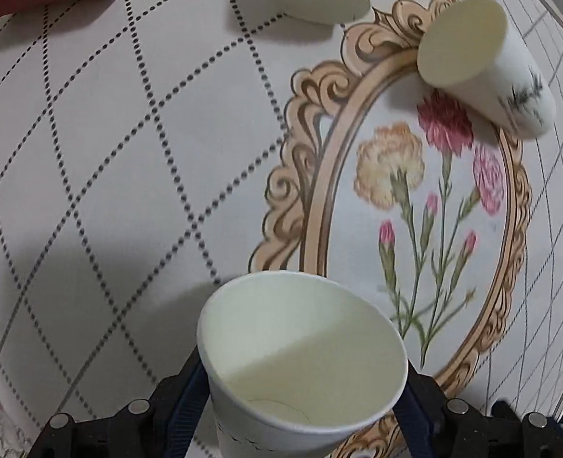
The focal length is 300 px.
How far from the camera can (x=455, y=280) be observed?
0.565 feet

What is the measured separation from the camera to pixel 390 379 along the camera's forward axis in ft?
0.27

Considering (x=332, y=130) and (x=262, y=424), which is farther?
(x=332, y=130)

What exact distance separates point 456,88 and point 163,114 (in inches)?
6.22

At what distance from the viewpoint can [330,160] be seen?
150mm

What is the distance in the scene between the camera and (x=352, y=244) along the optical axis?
15.5 centimetres

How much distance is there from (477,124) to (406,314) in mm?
146

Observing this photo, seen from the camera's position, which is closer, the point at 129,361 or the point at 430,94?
the point at 129,361

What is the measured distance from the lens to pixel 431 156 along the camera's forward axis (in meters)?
0.16

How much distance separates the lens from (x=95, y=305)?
130 millimetres

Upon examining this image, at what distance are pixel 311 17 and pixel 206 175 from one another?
108 millimetres

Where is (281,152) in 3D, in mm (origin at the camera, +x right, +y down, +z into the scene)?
(0, -38, 145)

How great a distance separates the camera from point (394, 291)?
0.533 feet

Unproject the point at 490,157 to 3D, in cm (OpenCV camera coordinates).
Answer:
(15.1, -5.8, 17.3)

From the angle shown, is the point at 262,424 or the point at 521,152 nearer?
the point at 262,424

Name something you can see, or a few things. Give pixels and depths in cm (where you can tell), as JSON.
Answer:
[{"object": "tabletop", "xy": [100, 158], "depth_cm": 12.7}, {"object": "white paper cup", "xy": [301, 370]}]

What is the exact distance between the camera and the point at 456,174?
0.547 feet

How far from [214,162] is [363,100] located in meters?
0.09
